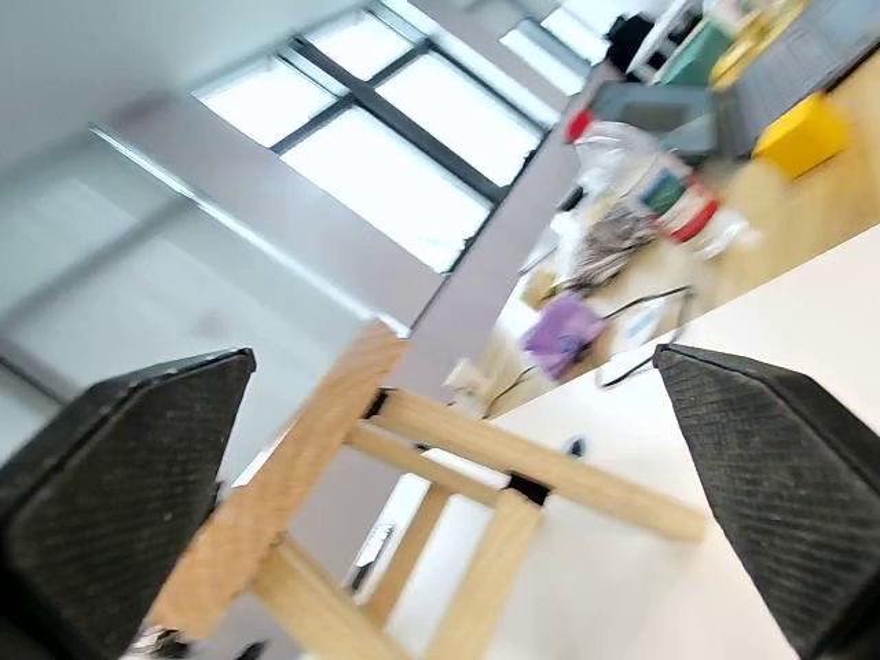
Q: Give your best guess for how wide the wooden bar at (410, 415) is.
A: 0.020 m
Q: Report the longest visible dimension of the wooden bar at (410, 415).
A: 0.215 m
